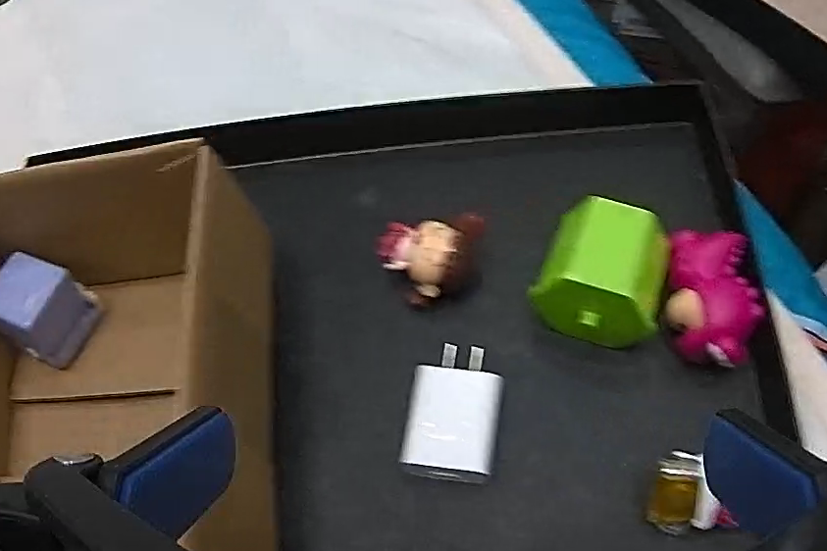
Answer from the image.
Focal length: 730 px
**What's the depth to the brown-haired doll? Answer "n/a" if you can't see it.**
34cm

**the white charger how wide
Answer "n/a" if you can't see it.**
4cm

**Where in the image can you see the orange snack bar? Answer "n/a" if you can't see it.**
n/a

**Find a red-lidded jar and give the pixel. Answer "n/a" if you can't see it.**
n/a

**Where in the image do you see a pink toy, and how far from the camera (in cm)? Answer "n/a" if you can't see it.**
(714, 302), 32cm

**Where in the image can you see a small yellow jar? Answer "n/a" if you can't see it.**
(673, 491)

